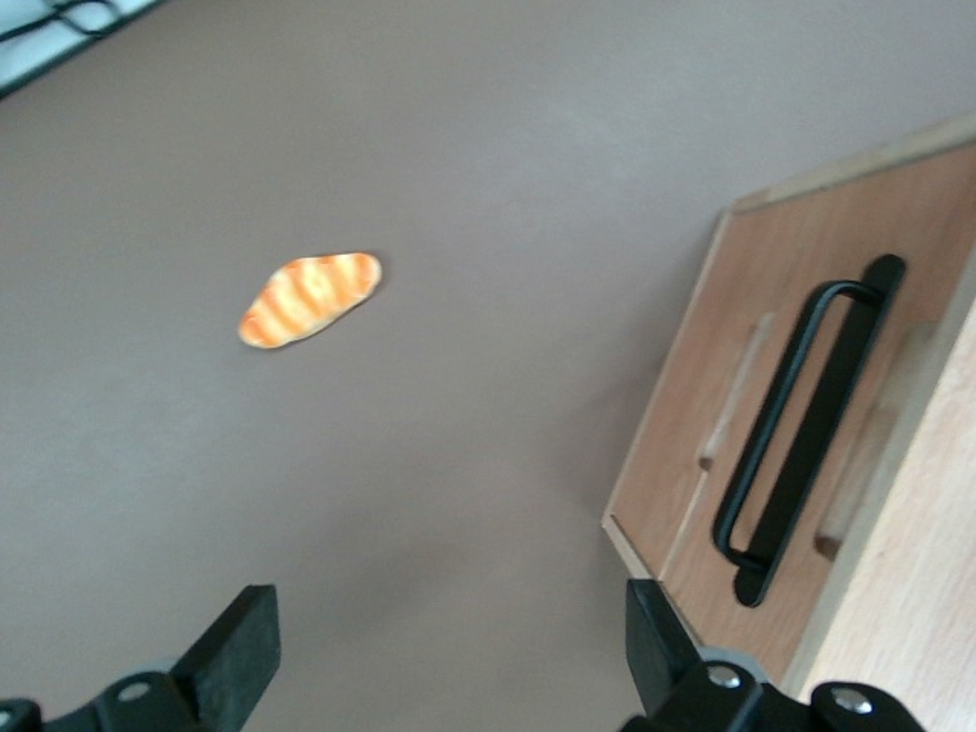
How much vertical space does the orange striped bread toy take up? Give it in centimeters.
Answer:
~3 centimeters
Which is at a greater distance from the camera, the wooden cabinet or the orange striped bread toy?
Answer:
the orange striped bread toy
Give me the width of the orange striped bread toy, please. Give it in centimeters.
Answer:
~6 centimeters
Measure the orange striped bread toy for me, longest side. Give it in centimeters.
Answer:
~13 centimeters
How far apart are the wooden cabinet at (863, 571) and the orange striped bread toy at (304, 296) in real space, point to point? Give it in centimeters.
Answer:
~45 centimeters
